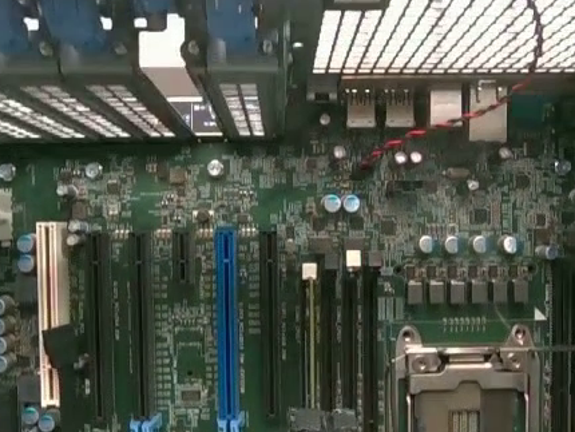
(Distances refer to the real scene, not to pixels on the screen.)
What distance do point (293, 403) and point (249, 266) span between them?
7.0cm

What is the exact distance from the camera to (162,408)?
0.827 ft

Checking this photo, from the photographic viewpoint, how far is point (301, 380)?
252 mm

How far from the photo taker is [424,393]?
25.0 centimetres

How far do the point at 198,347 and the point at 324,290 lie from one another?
0.067 m

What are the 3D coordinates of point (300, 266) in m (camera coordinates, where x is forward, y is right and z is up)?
(0.255, 0.006, -0.025)

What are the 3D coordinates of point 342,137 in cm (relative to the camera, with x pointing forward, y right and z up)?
(25.7, 2.7, 3.8)

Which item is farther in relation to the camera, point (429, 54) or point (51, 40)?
point (429, 54)

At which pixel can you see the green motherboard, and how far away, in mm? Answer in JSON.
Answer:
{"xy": [273, 191], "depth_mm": 257}

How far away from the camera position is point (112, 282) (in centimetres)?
25.5

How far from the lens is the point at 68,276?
253 mm

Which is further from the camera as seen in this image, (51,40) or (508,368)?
(508,368)

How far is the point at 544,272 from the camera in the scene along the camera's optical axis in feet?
0.841

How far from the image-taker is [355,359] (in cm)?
25.2

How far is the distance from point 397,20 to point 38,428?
237 mm

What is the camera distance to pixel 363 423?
250 millimetres

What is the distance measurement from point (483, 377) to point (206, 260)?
0.146 metres

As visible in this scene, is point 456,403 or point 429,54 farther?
point 456,403
